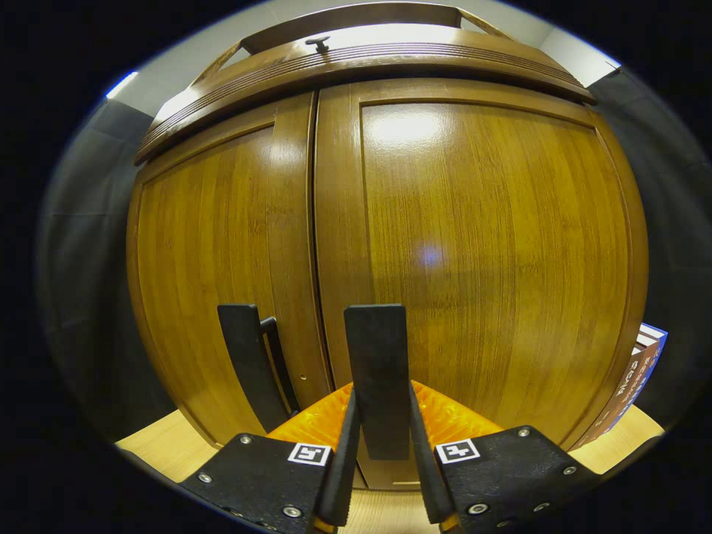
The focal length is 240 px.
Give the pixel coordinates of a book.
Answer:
(639,371)

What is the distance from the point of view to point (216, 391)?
0.672ft

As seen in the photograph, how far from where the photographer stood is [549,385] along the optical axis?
0.143m

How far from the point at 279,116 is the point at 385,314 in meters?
0.194

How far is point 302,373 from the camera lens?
0.173m

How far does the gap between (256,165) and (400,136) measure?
0.381 feet

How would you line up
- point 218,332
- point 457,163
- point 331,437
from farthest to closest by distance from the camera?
1. point 218,332
2. point 457,163
3. point 331,437

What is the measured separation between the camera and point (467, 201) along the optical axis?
14.8 cm

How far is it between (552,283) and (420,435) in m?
0.157

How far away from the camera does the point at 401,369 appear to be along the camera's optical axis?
0.121 m

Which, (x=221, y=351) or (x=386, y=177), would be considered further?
(x=221, y=351)

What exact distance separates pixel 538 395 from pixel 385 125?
306mm

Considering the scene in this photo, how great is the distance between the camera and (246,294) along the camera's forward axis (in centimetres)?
17.9

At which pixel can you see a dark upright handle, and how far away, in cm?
[378, 371], 12.3 cm

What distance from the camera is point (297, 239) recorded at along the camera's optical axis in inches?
6.40

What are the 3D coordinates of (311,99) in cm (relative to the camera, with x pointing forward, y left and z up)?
(15.2, 4.1, 16.1)

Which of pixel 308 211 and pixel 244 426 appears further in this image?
pixel 244 426

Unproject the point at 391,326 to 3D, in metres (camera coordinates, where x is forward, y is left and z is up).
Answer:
(0.121, -0.019, -0.036)

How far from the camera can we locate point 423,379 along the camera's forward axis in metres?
0.163
